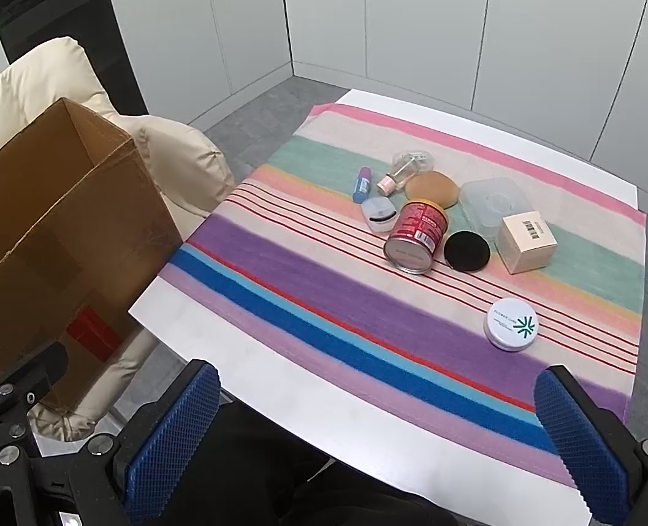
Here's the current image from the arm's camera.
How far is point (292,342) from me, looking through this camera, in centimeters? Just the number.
37.0

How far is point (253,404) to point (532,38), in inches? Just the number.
46.6

